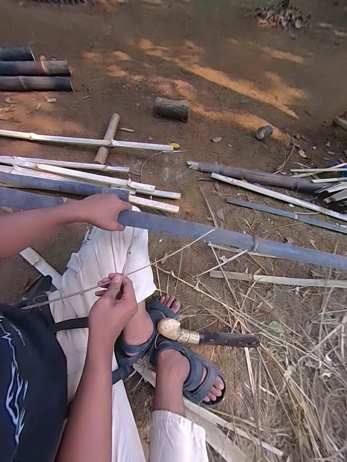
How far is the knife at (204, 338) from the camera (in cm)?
59.9
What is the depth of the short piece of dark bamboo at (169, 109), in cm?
146.8
